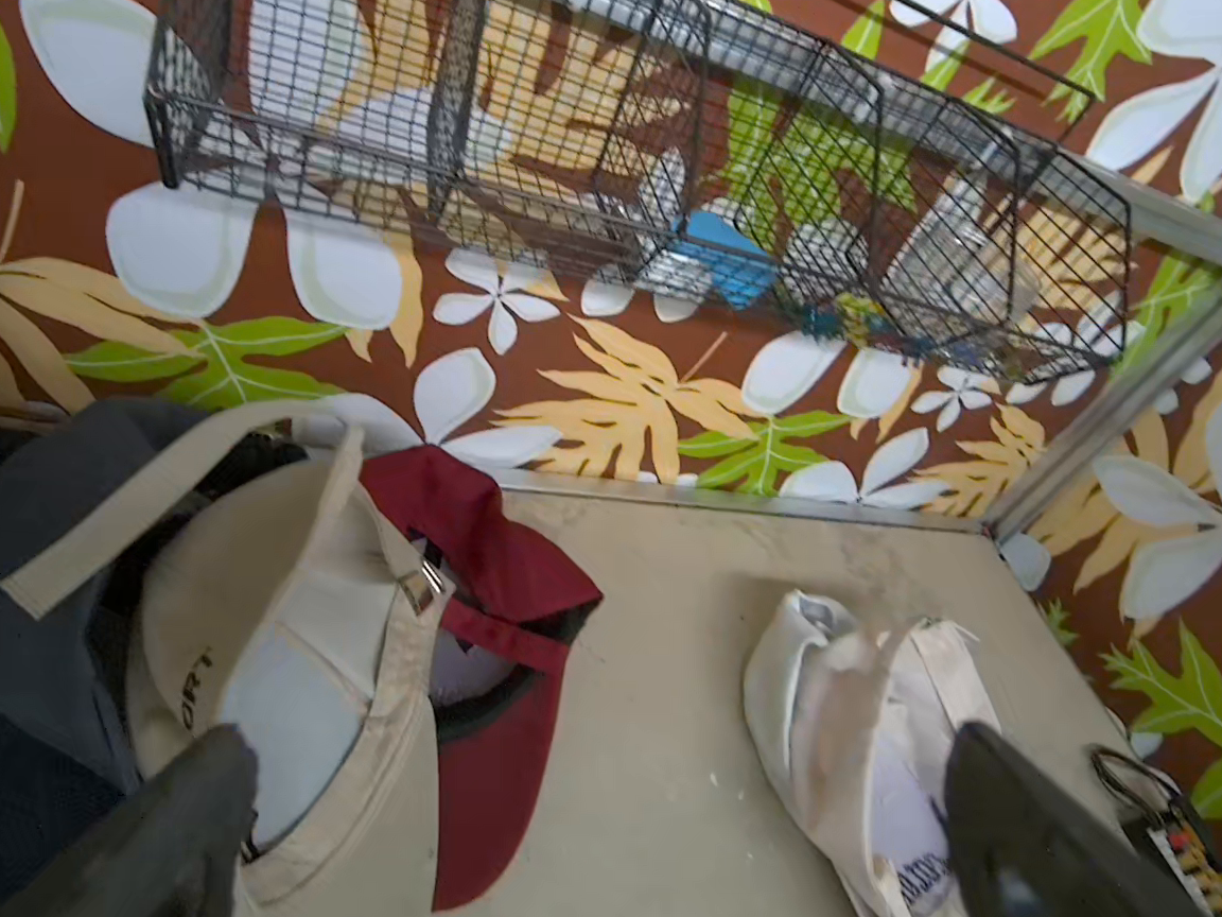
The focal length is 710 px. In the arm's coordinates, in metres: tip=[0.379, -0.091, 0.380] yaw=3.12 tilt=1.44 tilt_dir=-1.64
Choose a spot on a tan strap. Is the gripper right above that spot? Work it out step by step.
Tan strap: at (125, 533)
Going straight down, the gripper lands: below the picture
Offset right in the picture ≈ -0.129 m
Offset up in the picture ≈ 0.140 m
Picture right, in the arm's axes = (cos(yaw), sin(yaw)) = (cos(3.12), sin(3.12)) = (-1.000, 0.022)
Picture up, in the arm's axes = (-sin(yaw), cos(yaw)) = (-0.022, -1.000)
Move = offset right * picture right + offset up * picture up = -0.129 * (-1.000, 0.022) + 0.140 * (-0.022, -1.000) = (0.126, -0.143) m
Goal = tip + move = (0.379, -0.091) + (0.126, -0.143) = (0.505, -0.234) m
Distance to move = sqrt(0.126^2 + (-0.143)^2) = 0.191 m
Lined up (within 0.02 m)? 0.191 >= 0.02, so no
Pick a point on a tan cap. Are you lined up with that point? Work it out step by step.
Tan cap: at (312, 654)
Going straight down, the gripper lands: below the picture
Offset right in the picture ≈ -0.055 m
Offset up in the picture ≈ 0.185 m
Picture right, in the arm's axes = (cos(yaw), sin(yaw)) = (cos(3.12), sin(3.12)) = (-1.000, 0.022)
Picture up, in the arm's axes = (-sin(yaw), cos(yaw)) = (-0.022, -1.000)
Move = offset right * picture right + offset up * picture up = -0.055 * (-1.000, 0.022) + 0.185 * (-0.022, -1.000) = (0.051, -0.186) m
Goal = tip + move = (0.379, -0.091) + (0.051, -0.186) = (0.430, -0.277) m
Distance to move = sqrt(0.051^2 + (-0.186)^2) = 0.193 m
Lined up (within 0.02 m)? 0.193 >= 0.02, so no
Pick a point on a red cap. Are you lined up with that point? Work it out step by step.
Red cap: at (498, 619)
Going straight down, the gripper lands: below the picture
Offset right in the picture ≈ 0.045 m
Offset up in the picture ≈ 0.236 m
Picture right, in the arm's axes = (cos(yaw), sin(yaw)) = (cos(3.12), sin(3.12)) = (-1.000, 0.022)
Picture up, in the arm's axes = (-sin(yaw), cos(yaw)) = (-0.022, -1.000)
Move = offset right * picture right + offset up * picture up = 0.045 * (-1.000, 0.022) + 0.236 * (-0.022, -1.000) = (-0.050, -0.235) m
Goal = tip + move = (0.379, -0.091) + (-0.050, -0.235) = (0.329, -0.326) m
Distance to move = sqrt((-0.050)^2 + (-0.235)^2) = 0.240 m
Lined up (within 0.02 m)? 0.240 >= 0.02, so no
